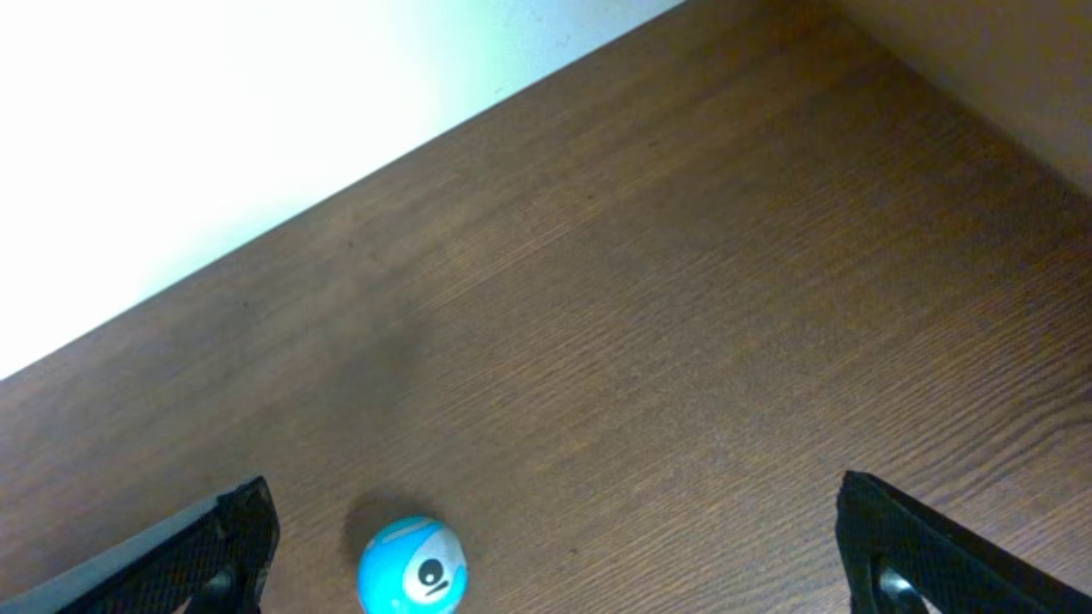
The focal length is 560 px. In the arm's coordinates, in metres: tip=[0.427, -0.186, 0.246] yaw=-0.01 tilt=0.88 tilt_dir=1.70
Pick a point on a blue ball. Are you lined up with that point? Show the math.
Blue ball: at (412, 577)
Going straight down, the gripper lands at: (612, 547)
Offset right in the picture ≈ -0.099 m
Offset up in the picture ≈ -0.016 m
Picture right, in the arm's axes = (cos(yaw), sin(yaw)) = (cos(-0.01), sin(-0.01)) = (1.000, -0.010)
Picture up, in the arm's axes = (-sin(yaw), cos(yaw)) = (0.010, 1.000)
Move = offset right × picture right + offset up × picture up = -0.099 × (1.000, -0.010) + (-0.016) × (0.010, 1.000) = (-0.099, -0.015) m
Target = tip + move = (0.427, -0.186) + (-0.099, -0.015) = (0.328, -0.201) m
Distance to move = √((-0.099)² + (-0.015)²) = 0.100 m
Lined up (within 0.02 m)? 0.100 ≥ 0.02, so no
